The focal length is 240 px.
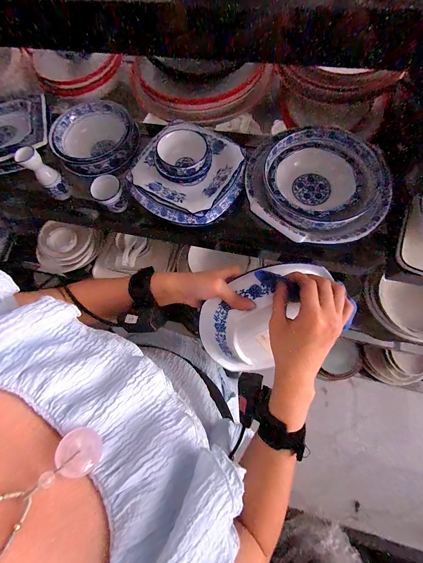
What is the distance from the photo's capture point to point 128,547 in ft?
0.472

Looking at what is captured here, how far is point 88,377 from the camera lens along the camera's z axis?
0.212m

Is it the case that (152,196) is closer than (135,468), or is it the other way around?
(135,468)

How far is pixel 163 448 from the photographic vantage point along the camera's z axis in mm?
191

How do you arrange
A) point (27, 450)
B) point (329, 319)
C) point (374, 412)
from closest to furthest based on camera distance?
point (27, 450)
point (329, 319)
point (374, 412)

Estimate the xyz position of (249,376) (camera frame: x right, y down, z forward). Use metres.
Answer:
(0.053, 0.135, 0.335)

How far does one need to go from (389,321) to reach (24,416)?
0.877 meters

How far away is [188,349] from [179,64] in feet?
2.014

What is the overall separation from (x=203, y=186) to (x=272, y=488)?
0.512m

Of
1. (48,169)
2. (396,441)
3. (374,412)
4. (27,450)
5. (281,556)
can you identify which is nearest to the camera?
(27,450)

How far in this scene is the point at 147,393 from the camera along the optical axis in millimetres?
231

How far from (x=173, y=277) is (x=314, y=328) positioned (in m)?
0.185

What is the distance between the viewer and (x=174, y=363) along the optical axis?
14.84 inches

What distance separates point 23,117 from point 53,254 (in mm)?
418

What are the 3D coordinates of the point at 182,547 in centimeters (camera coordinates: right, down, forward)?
(-1.7, 15.8, 14.0)

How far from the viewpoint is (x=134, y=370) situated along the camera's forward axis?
234 millimetres

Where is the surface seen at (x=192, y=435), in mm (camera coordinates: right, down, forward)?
(-18, 146, 224)

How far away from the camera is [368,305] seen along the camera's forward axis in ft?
2.410

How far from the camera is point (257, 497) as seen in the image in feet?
0.950

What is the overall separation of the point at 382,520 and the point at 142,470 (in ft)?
5.512

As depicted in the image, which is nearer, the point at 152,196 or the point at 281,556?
the point at 152,196

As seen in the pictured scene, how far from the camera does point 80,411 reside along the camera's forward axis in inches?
7.30

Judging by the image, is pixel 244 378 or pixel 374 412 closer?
pixel 244 378
